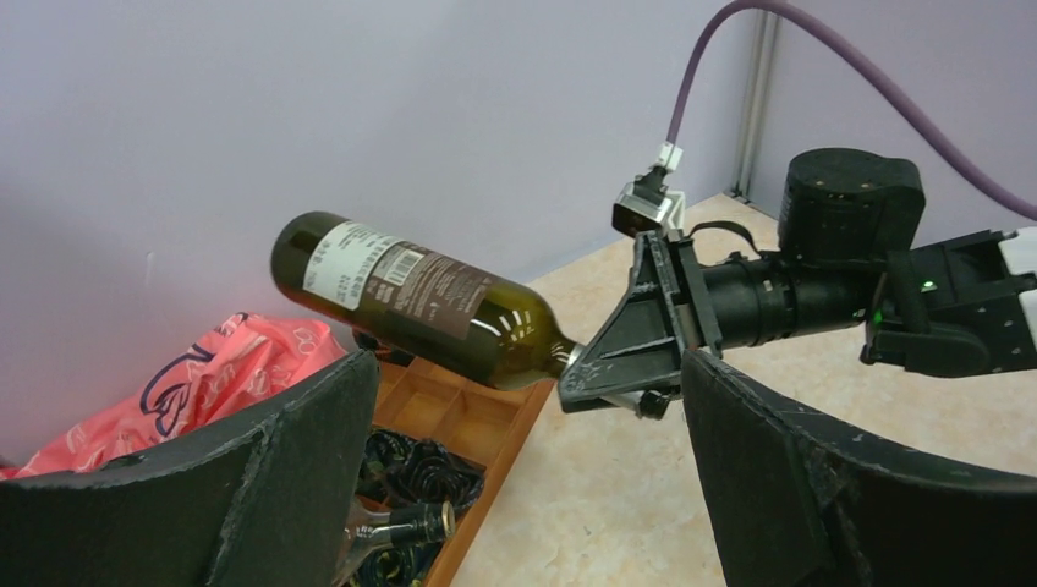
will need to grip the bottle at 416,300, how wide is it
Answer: 6.9 cm
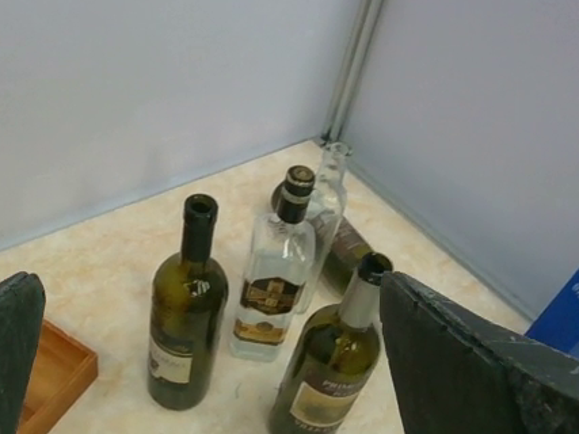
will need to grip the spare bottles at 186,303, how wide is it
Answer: 7.0 cm
